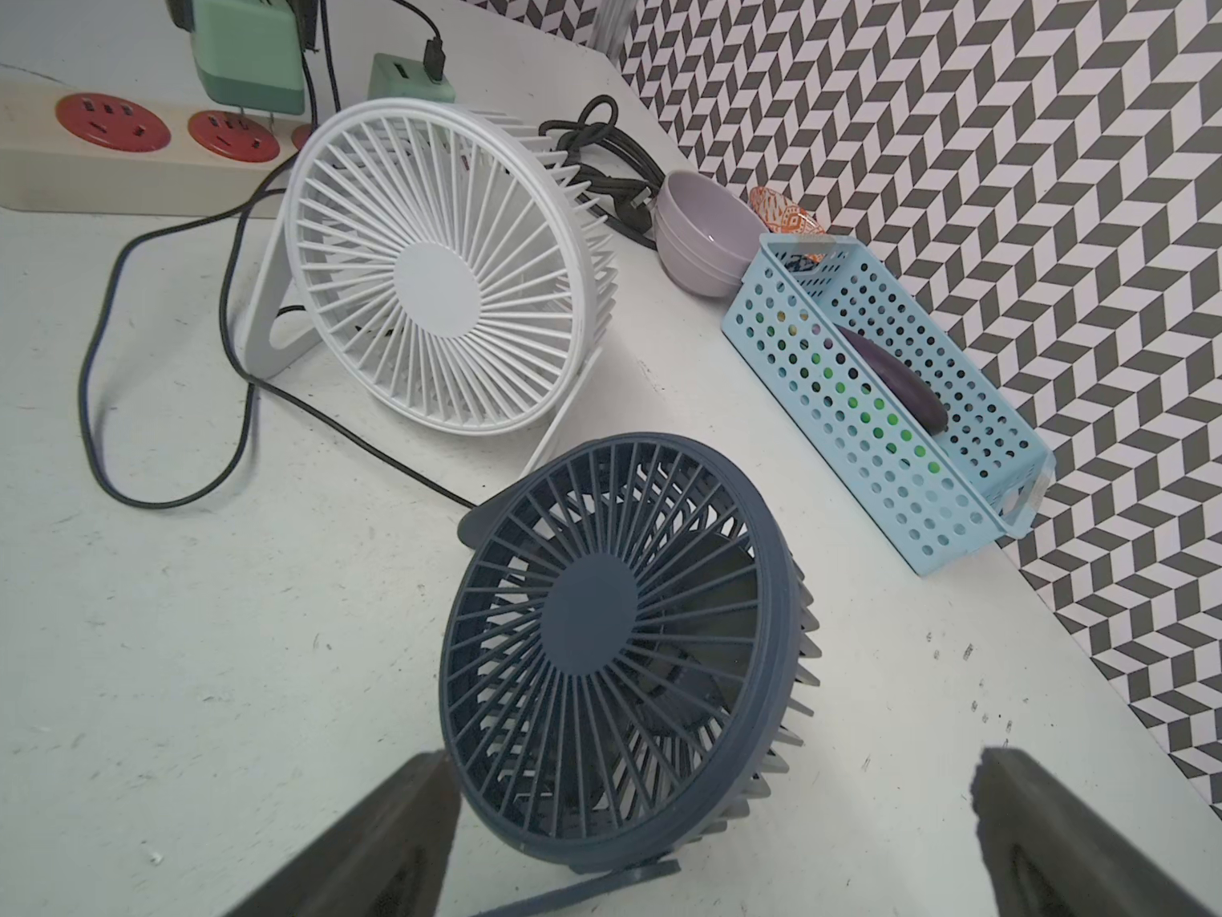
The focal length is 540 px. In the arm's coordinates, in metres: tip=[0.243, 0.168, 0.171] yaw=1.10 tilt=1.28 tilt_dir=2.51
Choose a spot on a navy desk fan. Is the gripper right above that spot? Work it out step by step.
Navy desk fan: pixel (618, 664)
Spot straight below the gripper: (568, 840)
Offset right in the picture: about 0.003 m
Offset up in the picture: about 0.038 m
Picture right, in the arm's axes = (cos(yaw), sin(yaw)) = (cos(1.10), sin(1.10)) = (0.454, 0.891)
Picture up, in the arm's axes = (-sin(yaw), cos(yaw)) = (-0.891, 0.454)
Move = offset right * picture right + offset up * picture up = 0.003 * (0.454, 0.891) + 0.038 * (-0.891, 0.454) = (-0.032, 0.020) m
New position = tip + move = (0.243, 0.168) + (-0.032, 0.020) = (0.211, 0.188) m
Distance to move = sqrt((-0.032)^2 + 0.020^2) = 0.038 m
Lined up (within 0.02 m)? 0.038 >= 0.02, so no
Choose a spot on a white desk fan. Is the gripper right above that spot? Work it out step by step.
White desk fan: pixel (441, 265)
Spot straight below the gripper: (568, 840)
Offset right in the picture: about -0.088 m
Offset up in the picture: about 0.179 m
Picture right, in the arm's axes = (cos(yaw), sin(yaw)) = (cos(1.10), sin(1.10)) = (0.454, 0.891)
Picture up, in the arm's axes = (-sin(yaw), cos(yaw)) = (-0.891, 0.454)
Move = offset right * picture right + offset up * picture up = -0.088 * (0.454, 0.891) + 0.179 * (-0.891, 0.454) = (-0.199, 0.003) m
New position = tip + move = (0.243, 0.168) + (-0.199, 0.003) = (0.044, 0.171) m
Distance to move = sqrt((-0.199)^2 + 0.003^2) = 0.199 m
Lined up (within 0.02 m)? 0.199 >= 0.02, so no
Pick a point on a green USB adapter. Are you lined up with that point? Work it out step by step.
Green USB adapter: pixel (242, 47)
Spot straight below the gripper: (568, 840)
Offset right in the picture: about -0.214 m
Offset up in the picture: about 0.286 m
Picture right, in the arm's axes = (cos(yaw), sin(yaw)) = (cos(1.10), sin(1.10)) = (0.454, 0.891)
Picture up, in the arm's axes = (-sin(yaw), cos(yaw)) = (-0.891, 0.454)
Move = offset right * picture right + offset up * picture up = -0.214 * (0.454, 0.891) + 0.286 * (-0.891, 0.454) = (-0.352, -0.061) m
New position = tip + move = (0.243, 0.168) + (-0.352, -0.061) = (-0.109, 0.107) m
Distance to move = sqrt((-0.352)^2 + (-0.061)^2) = 0.357 m
Lined up (within 0.02 m)? 0.357 >= 0.02, so no
